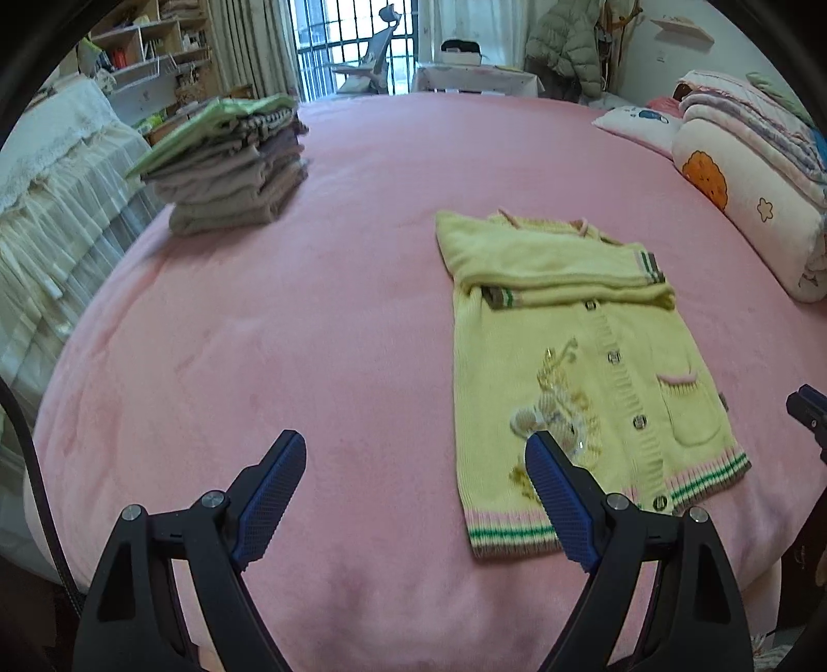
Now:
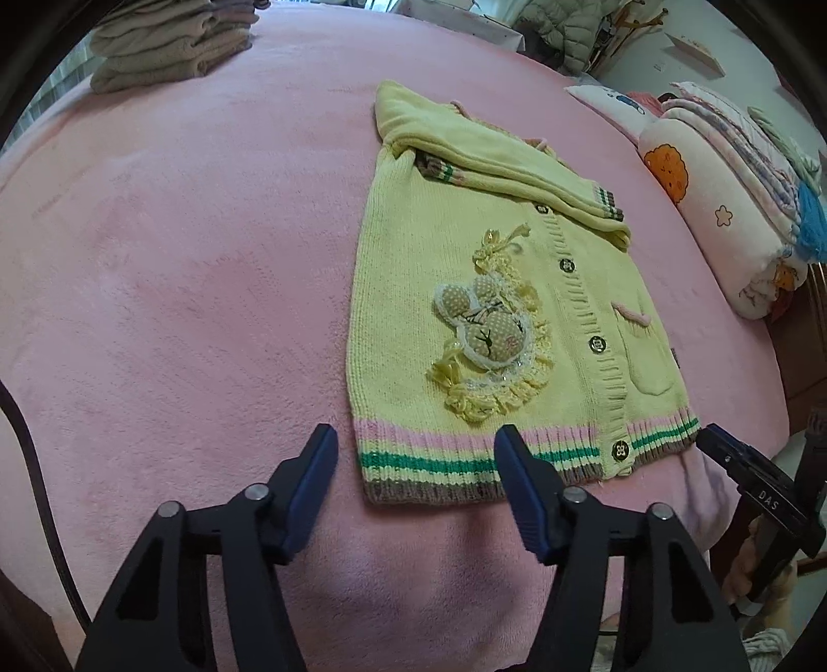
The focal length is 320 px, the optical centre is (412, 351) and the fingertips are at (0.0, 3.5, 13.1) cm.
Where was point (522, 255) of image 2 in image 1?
[576, 361]
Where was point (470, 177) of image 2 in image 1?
[527, 297]
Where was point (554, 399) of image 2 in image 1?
[603, 474]
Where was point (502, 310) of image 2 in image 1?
[559, 421]
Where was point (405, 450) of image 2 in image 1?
[496, 525]
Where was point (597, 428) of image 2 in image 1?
[639, 489]
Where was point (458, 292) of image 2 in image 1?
[526, 415]
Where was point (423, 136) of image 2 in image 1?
[483, 273]
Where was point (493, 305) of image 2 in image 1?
[552, 417]
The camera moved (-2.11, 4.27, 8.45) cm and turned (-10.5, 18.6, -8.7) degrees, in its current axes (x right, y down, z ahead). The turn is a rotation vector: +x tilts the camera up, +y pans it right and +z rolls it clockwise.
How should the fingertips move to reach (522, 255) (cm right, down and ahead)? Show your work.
In image 1: (576, 361)
Lens distortion: too large to triangulate
Depth by eye ≈ 21.3 cm
Right of the camera ≈ 8.0 cm
Down from the camera ≈ -7.0 cm
Offset = (right, down, depth) - fingertips = (8.0, -7.0, 21.3) - (0.0, 3.5, 13.1) = (8.0, -10.5, 8.2) cm
Would the fingertips close on that exact spot? no
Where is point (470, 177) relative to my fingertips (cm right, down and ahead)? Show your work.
In image 1: (527, 297)
Lens distortion: too large to triangulate
Depth by eye ≈ 23.5 cm
Right of the camera ≈ 4.8 cm
Down from the camera ≈ -14.5 cm
Offset = (right, down, depth) - fingertips = (4.8, -14.5, 23.5) - (0.0, 3.5, 13.1) = (4.8, -18.0, 10.4) cm
Would the fingertips close on that exact spot? no
